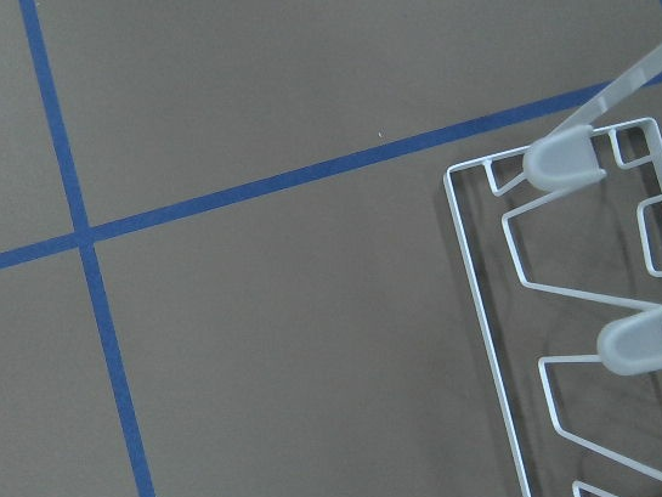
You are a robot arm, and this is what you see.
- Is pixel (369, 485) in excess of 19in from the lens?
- no
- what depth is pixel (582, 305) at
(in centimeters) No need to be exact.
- 35cm, roughly.
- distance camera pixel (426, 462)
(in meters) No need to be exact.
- Maybe 0.35m.
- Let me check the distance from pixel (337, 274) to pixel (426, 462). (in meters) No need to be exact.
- It's about 0.13m.
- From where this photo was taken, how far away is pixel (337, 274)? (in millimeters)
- 359mm or so.
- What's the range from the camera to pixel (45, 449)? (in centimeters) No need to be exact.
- Estimated at 36cm.
